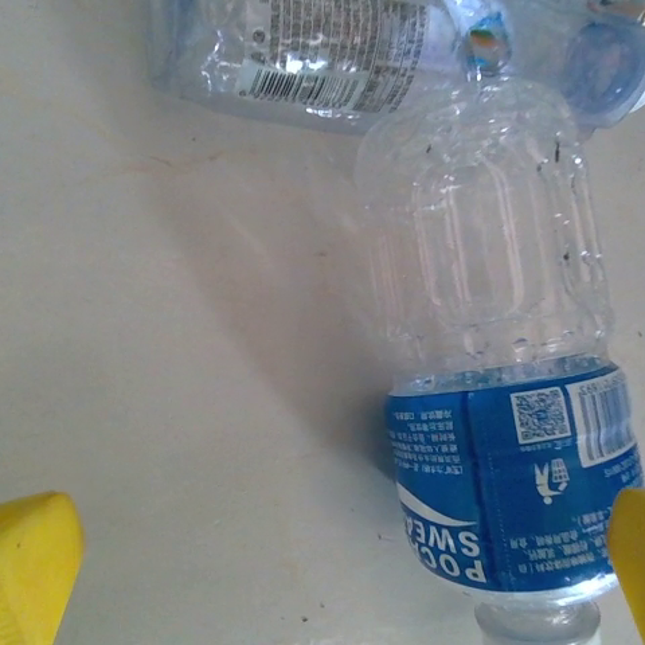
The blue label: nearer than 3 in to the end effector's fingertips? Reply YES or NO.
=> YES
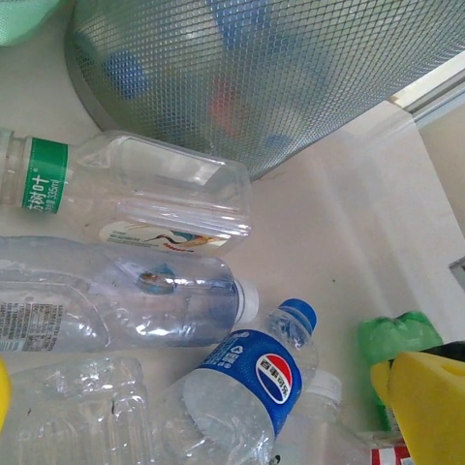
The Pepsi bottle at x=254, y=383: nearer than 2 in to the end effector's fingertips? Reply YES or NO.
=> NO
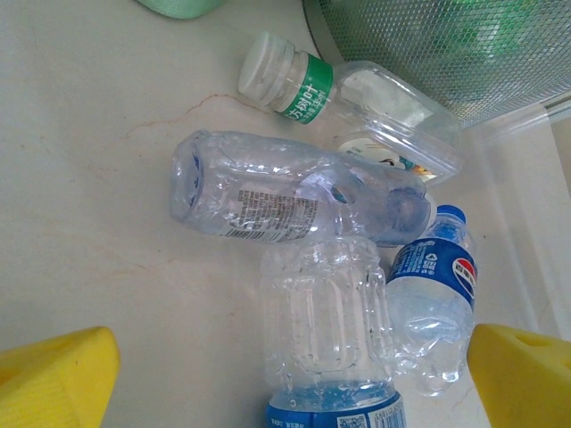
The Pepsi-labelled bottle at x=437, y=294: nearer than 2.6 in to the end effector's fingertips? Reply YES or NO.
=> NO
